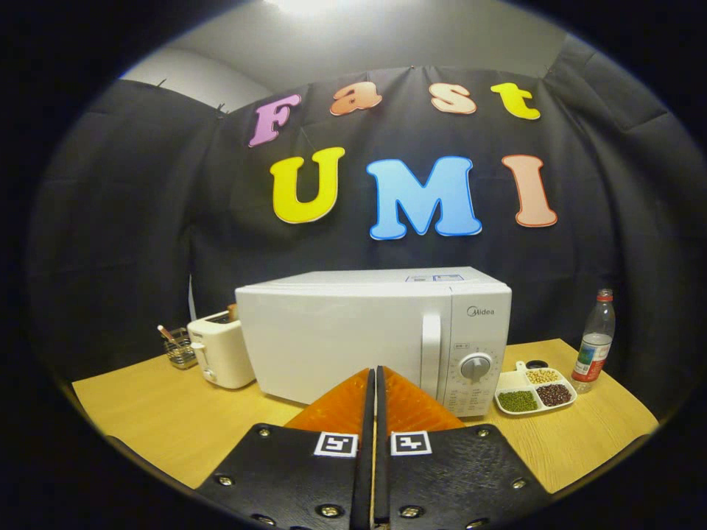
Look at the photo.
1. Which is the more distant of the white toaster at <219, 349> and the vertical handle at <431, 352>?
The white toaster.
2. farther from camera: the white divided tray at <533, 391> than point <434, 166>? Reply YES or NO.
NO.
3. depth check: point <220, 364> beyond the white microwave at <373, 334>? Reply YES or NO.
YES.
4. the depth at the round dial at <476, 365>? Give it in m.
Approx. 0.231 m.
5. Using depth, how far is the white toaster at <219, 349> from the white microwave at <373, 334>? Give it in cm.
Approx. 30.1 cm.
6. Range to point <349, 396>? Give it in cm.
Approx. 10.7 cm.
